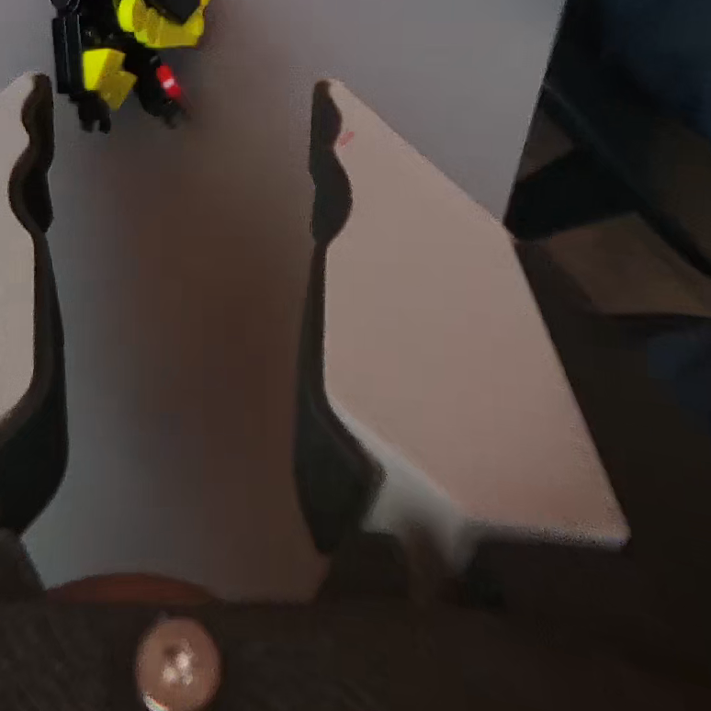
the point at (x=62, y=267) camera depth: 16 cm
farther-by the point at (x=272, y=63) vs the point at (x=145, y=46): 5 cm
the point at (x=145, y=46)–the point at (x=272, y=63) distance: 6 cm
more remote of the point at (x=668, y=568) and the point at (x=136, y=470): The point at (x=136, y=470)
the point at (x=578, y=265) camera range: 158 cm
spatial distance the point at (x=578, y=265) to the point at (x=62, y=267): 151 cm
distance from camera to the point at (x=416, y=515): 7 cm
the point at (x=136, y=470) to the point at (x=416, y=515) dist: 11 cm
